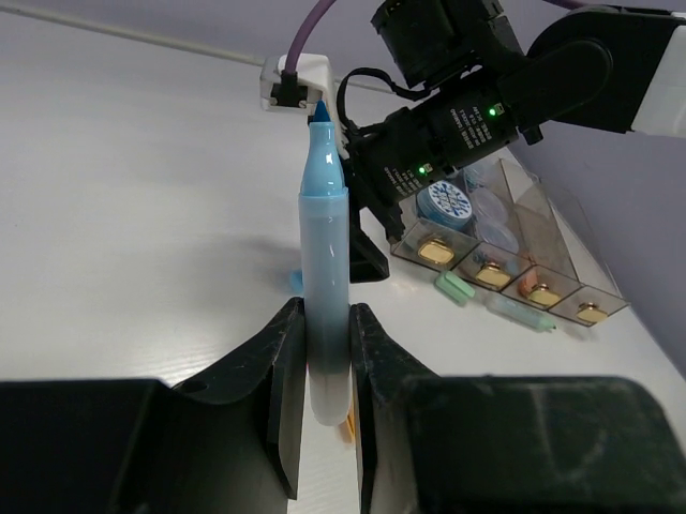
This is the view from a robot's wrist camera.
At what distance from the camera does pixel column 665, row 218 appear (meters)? It's 0.65 m away.
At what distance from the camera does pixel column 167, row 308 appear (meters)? It's 0.33 m away.
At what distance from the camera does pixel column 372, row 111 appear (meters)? It's 0.69 m away.
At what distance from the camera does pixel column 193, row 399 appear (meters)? It's 0.04 m away.
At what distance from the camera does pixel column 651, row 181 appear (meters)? It's 0.67 m away.
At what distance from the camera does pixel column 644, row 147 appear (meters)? It's 0.67 m away.
